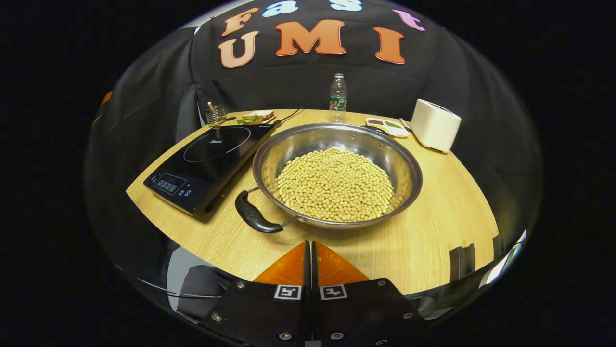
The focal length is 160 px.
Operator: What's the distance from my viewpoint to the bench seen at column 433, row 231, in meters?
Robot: 0.179
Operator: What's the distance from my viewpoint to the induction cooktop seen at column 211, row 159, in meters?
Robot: 0.283
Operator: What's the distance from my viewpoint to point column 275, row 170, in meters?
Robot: 0.279
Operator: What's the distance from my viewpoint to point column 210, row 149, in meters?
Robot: 0.318
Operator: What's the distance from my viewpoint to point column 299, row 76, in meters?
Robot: 0.653
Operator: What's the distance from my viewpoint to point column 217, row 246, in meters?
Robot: 0.180
